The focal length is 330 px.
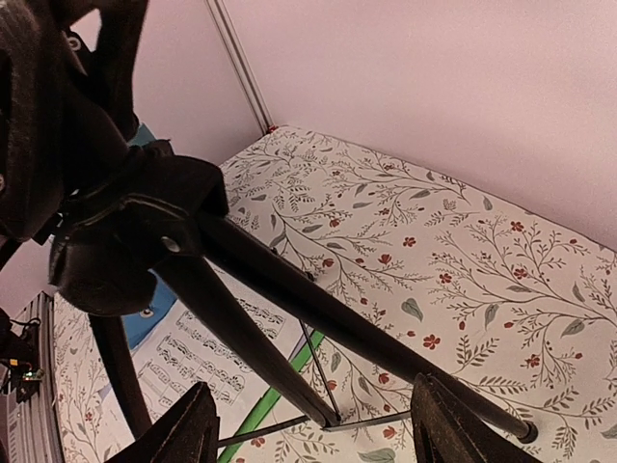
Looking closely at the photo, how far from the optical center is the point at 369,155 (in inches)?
22.82

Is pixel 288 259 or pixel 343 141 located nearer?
pixel 288 259

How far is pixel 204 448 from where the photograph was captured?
0.260ft

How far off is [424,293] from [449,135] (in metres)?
0.235

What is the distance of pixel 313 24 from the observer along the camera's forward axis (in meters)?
0.484

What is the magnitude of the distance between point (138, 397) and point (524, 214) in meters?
0.452

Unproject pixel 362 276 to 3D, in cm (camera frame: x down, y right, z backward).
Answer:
(5.7, 6.4, -39.2)

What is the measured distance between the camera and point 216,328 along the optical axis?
0.427ft

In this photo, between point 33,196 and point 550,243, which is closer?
point 33,196

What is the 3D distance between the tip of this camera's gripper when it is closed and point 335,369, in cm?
24.1

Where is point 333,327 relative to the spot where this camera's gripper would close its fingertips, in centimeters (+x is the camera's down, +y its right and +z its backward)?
(-1.9, 0.6, -1.5)

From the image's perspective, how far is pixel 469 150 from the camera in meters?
0.418

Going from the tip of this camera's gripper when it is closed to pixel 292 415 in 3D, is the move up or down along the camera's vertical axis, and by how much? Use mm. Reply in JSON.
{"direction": "down", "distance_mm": 132}

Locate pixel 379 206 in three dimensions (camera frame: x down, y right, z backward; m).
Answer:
(-0.033, 0.101, -0.472)

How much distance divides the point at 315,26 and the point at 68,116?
0.529 metres

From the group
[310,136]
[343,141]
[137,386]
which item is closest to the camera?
[137,386]

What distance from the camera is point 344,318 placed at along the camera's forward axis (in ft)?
0.359

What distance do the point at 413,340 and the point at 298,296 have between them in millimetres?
254

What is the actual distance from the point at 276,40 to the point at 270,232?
0.397 metres

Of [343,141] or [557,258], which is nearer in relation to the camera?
[557,258]

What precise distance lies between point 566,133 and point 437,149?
0.687 feet

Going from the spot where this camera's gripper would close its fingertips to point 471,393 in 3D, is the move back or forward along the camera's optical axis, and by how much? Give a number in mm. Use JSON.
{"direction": "forward", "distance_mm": 48}

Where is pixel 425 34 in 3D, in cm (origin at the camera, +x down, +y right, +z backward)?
(-24.8, 14.7, -34.9)

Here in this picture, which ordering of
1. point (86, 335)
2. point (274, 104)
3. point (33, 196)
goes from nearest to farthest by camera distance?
1. point (33, 196)
2. point (86, 335)
3. point (274, 104)

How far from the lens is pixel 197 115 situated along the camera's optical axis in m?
0.738

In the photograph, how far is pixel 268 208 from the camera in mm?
552

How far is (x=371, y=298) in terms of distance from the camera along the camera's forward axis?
0.365 metres
